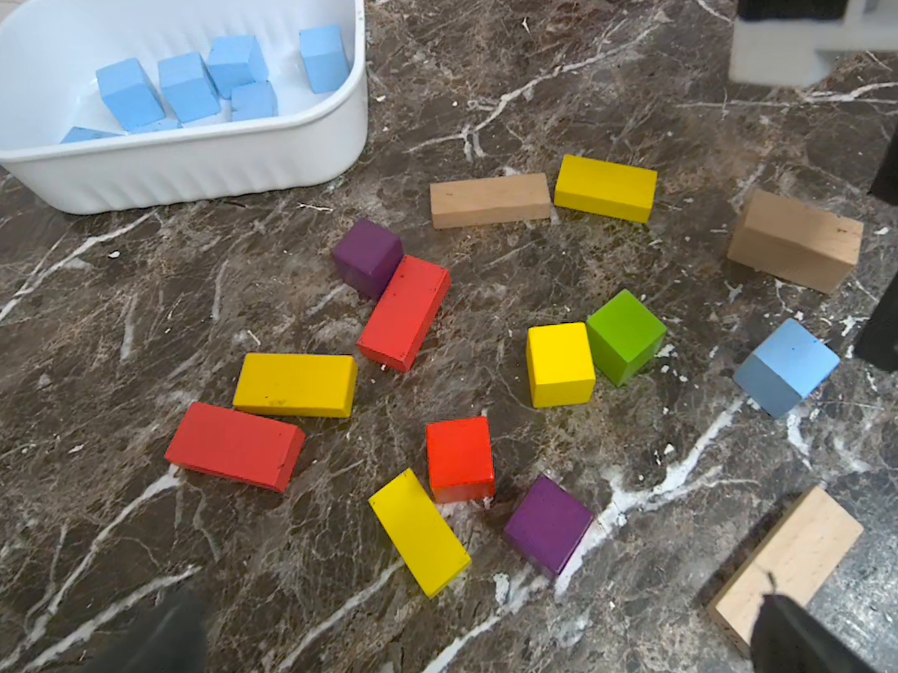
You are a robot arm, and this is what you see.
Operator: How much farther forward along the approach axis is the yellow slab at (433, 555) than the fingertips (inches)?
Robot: 4.4 in
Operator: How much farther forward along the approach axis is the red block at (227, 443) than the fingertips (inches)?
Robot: 6.1 in
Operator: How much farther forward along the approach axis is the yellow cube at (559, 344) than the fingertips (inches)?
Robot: 7.0 in
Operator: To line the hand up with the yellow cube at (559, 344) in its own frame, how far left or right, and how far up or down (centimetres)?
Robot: Right: 4.0 cm, then down: 5.2 cm
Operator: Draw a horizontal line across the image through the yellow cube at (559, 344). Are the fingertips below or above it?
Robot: Below
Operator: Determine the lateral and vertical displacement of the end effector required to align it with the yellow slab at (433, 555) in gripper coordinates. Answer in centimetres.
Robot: Left: 2.1 cm, then down: 11.7 cm
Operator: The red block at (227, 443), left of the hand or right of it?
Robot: Left
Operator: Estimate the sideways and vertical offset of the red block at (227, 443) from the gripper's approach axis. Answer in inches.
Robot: Left: 5.0 in, then down: 3.6 in
